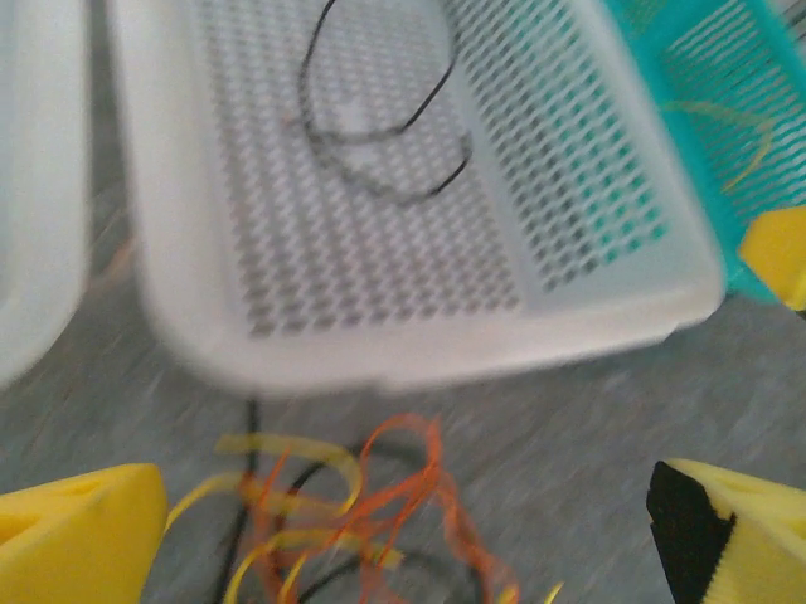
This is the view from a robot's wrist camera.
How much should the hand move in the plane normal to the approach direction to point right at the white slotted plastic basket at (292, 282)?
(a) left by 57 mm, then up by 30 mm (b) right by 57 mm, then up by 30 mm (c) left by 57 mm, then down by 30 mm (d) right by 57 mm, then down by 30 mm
c
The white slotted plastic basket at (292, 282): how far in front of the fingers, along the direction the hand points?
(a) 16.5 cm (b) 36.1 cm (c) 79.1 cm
a
